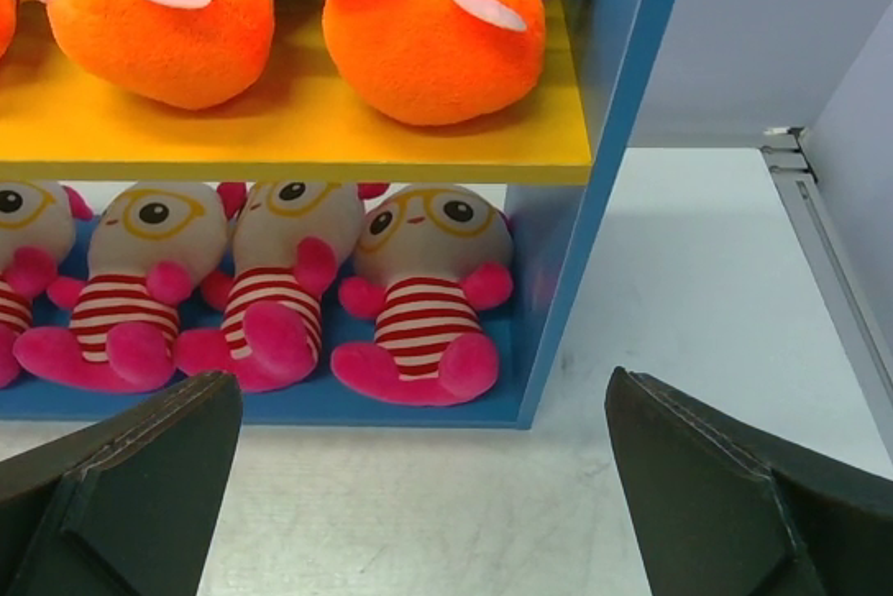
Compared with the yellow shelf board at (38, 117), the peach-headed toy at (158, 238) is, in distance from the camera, farther.
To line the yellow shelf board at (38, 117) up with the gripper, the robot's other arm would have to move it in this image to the right.
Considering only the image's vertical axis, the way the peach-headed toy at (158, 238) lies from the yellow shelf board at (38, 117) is down.
